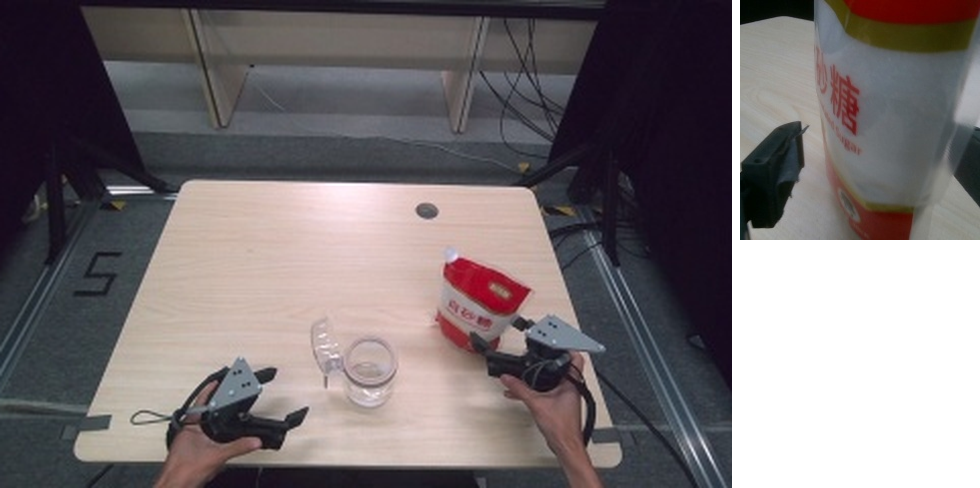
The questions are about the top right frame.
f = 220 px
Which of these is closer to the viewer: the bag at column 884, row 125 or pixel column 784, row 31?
bag at column 884, row 125
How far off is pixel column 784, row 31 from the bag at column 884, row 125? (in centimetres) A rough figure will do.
55
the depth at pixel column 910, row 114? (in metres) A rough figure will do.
0.07
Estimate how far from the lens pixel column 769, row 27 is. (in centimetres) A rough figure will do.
57
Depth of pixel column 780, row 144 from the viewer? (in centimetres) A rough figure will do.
8
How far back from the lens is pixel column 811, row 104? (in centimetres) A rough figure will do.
28
